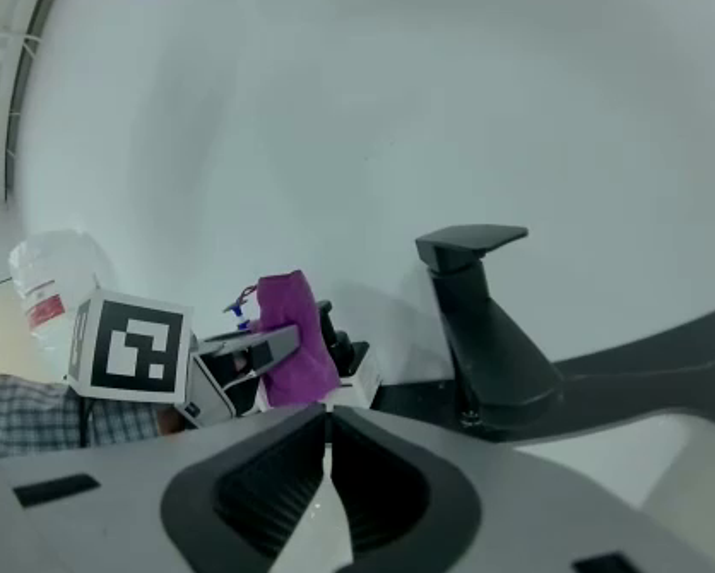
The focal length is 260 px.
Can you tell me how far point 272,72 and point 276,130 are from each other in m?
0.077

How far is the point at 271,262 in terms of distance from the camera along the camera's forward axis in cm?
34.2

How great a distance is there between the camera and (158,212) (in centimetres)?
39.3

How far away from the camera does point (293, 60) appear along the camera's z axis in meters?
0.238

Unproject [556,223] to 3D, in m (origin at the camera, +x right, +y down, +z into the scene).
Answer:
(0.196, -0.059, 0.221)

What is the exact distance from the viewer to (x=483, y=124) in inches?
8.37

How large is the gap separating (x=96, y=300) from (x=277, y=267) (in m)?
0.241

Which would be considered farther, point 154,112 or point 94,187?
point 94,187

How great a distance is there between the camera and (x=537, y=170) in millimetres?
211

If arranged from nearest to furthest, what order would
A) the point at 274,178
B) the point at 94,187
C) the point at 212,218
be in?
the point at 274,178 < the point at 212,218 < the point at 94,187

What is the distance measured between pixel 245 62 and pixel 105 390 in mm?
389

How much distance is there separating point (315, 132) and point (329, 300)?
0.673 ft

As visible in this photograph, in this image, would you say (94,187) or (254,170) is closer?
(254,170)

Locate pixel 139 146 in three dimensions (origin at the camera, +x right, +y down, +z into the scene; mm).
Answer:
(-417, -276, 358)

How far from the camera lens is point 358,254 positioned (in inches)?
11.74

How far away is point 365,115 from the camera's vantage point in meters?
0.242

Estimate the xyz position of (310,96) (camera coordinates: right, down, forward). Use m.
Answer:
(-0.048, -0.217, 0.250)

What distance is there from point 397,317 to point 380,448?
0.794 feet

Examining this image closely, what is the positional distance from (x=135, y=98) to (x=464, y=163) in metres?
0.592

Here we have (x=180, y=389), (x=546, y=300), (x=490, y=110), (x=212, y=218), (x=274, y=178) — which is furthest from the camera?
(x=212, y=218)

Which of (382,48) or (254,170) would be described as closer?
(382,48)

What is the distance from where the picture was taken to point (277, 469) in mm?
69

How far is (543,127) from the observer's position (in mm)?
196
